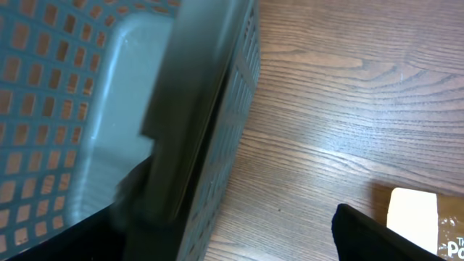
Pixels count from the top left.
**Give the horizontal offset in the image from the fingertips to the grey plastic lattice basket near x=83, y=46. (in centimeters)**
20.0 centimeters left

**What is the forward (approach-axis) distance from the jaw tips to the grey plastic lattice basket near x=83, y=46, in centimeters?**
25.7 centimeters

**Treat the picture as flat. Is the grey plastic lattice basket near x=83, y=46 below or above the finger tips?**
above

